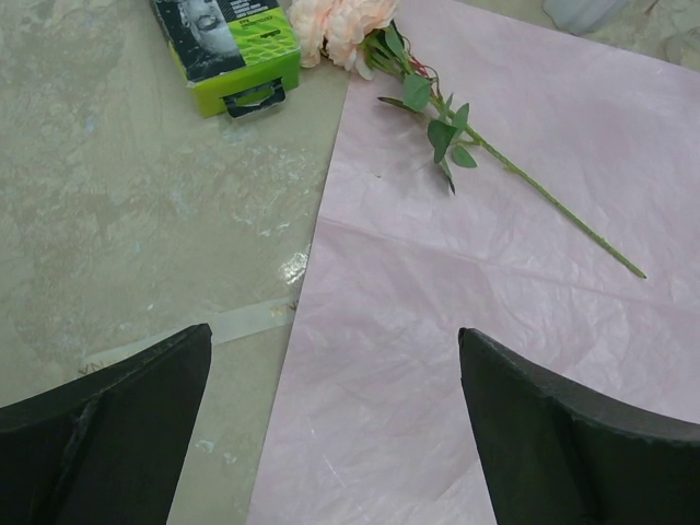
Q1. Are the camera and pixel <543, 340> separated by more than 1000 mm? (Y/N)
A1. N

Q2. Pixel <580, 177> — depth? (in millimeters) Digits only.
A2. 446

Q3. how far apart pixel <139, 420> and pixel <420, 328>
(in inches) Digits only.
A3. 12.4

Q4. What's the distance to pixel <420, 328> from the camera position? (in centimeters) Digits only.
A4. 39.3

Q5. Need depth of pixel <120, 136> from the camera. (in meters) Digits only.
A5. 0.372

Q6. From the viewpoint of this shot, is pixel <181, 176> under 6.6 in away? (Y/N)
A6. N

